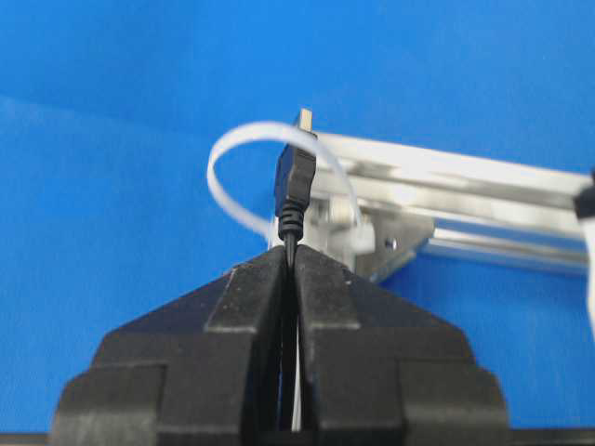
What margin of depth does pixel x=446, y=245 have over pixel x=204, y=340, in inches? Answer in JSON.
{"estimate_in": 6}
What depth would a depth sensor at the camera report for pixel x=125, y=144, in inches? Answer in JSON.
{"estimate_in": 10}
Relative to the camera, is pixel x=310, y=144 nearer than pixel x=427, y=264? Answer in JSON.
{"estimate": true}
From where this photo was taken, how far away is pixel x=563, y=361, in inches? Answer in JSON.
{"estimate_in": 9}
What is the distance between the camera and pixel x=206, y=275, in inches? Answer in JSON.
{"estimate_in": 9}
